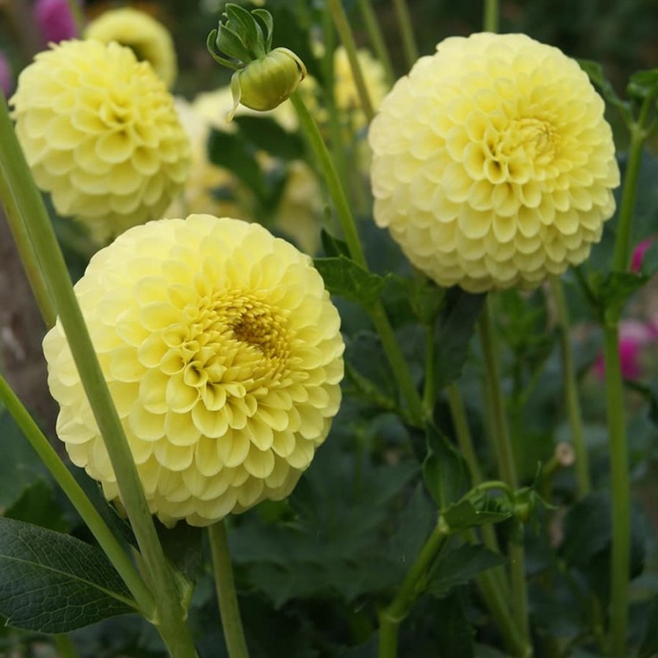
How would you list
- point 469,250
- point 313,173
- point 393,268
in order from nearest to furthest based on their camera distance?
point 469,250
point 393,268
point 313,173

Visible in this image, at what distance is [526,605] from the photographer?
631mm

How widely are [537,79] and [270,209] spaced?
18.6 inches

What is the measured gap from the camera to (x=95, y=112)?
1.86ft

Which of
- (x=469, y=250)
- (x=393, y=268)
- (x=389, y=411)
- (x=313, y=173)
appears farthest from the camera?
(x=313, y=173)

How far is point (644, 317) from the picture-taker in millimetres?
1878

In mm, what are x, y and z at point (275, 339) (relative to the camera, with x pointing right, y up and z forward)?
(-21, -4, 407)

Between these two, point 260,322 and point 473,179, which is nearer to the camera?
point 260,322

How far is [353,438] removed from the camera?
89 cm

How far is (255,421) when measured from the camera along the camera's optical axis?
0.40 meters

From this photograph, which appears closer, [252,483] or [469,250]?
[252,483]

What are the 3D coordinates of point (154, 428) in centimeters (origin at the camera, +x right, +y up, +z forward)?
(-7, -4, 38)

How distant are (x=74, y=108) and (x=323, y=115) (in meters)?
0.53

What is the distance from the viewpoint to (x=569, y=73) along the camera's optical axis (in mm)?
500

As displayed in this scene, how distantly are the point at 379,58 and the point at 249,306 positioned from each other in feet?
1.74

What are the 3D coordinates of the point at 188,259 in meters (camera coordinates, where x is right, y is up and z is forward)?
(-0.06, 0.03, 0.41)

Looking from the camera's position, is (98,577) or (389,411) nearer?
(98,577)

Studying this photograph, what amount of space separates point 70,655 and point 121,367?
0.86ft

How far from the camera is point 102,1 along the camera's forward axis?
5.01 m

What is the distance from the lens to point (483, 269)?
0.49 metres

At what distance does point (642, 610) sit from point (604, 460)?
0.48 ft

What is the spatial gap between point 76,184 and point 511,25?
317cm

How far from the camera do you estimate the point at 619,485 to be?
0.60 meters
